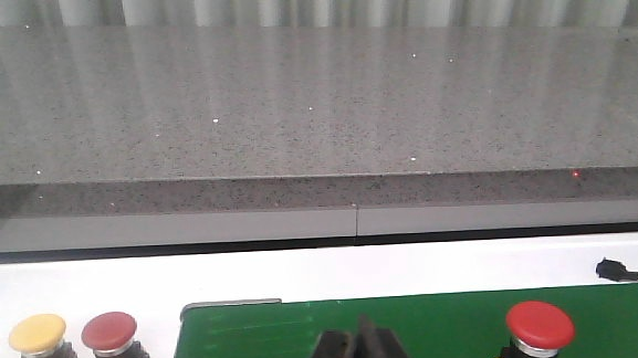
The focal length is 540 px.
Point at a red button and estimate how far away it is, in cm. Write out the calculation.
Pixel: (542, 325)
Endpoints: (508, 324), (573, 324)
Size in the image = 573 - 508 = 65 px
True size ≈ 3.8 cm
Distance from the camera = focal length * true size / size in the image = 540 * 3.8 / 65 = 31.6 cm
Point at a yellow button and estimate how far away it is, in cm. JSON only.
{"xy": [38, 334], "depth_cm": 40.3}
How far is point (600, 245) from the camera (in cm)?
63.6
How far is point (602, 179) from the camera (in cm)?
60.6
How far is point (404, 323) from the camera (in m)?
0.43
